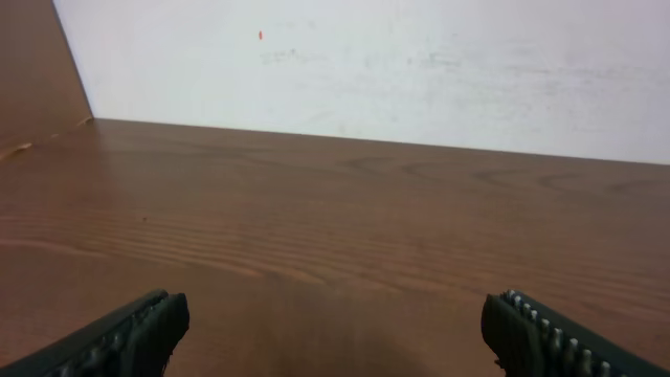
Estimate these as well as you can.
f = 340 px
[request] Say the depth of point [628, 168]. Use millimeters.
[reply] Close to 566 millimeters.
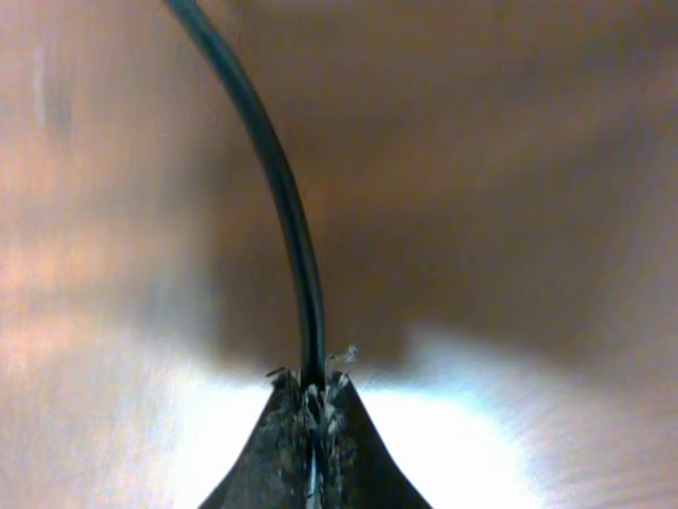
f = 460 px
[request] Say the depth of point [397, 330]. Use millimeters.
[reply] Close to 109 millimeters.
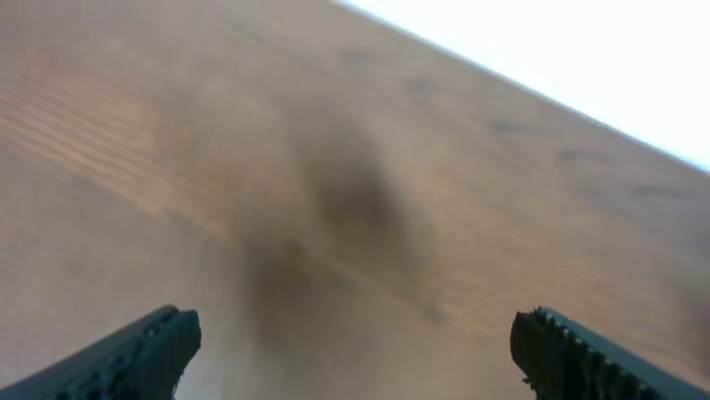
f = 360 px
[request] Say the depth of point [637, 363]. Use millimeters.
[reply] Close to 65 millimeters.
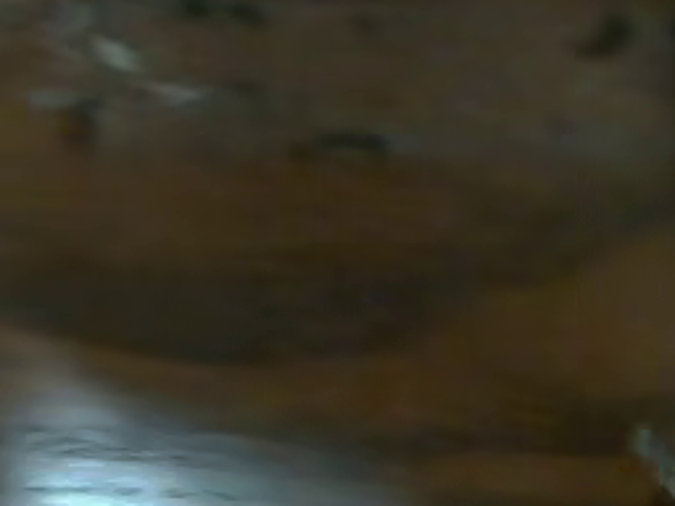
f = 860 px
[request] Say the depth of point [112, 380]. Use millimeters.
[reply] Close to 97 millimeters.
